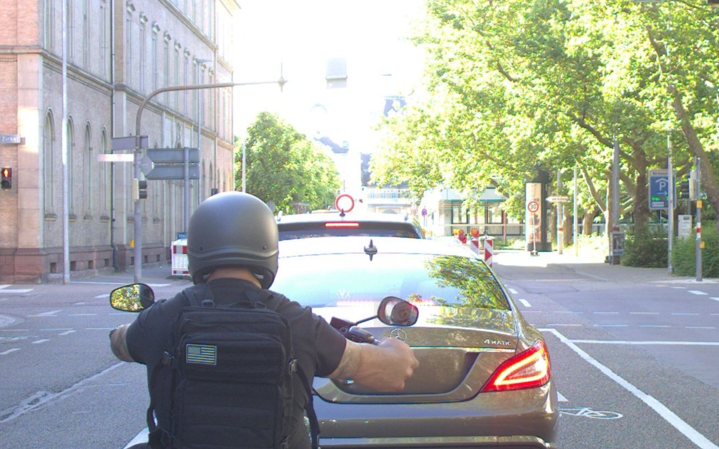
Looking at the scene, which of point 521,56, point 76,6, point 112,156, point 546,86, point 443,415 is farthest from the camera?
point 521,56

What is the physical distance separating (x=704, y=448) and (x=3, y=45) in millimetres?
37963

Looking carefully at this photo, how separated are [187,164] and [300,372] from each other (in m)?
60.4

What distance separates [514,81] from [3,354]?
55.4 m

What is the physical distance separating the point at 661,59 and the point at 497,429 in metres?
47.3

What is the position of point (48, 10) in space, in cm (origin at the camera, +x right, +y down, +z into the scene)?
(-794, -544, 4859)

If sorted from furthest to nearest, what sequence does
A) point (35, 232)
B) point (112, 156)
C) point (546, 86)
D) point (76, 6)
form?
point (546, 86) > point (112, 156) > point (76, 6) > point (35, 232)

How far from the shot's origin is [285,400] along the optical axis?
4883mm

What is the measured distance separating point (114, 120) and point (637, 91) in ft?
53.2

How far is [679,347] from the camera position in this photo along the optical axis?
23620mm

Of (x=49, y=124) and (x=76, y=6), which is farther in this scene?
(x=76, y=6)

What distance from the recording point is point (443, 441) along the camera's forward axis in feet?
29.7

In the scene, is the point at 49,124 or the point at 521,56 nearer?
the point at 49,124

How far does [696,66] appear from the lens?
58366mm

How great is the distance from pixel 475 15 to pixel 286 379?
6983 cm

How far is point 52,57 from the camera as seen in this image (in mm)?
48573

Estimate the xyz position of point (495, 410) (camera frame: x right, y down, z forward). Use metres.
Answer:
(0.66, 0.89, 9.12)

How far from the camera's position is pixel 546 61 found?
231 ft

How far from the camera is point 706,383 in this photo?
18434 mm

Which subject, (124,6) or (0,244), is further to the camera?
(124,6)

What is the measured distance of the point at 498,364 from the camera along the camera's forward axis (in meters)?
9.24

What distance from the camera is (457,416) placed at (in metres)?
9.17

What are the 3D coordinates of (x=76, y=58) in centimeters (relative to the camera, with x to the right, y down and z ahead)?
(-758, -443, 5102)
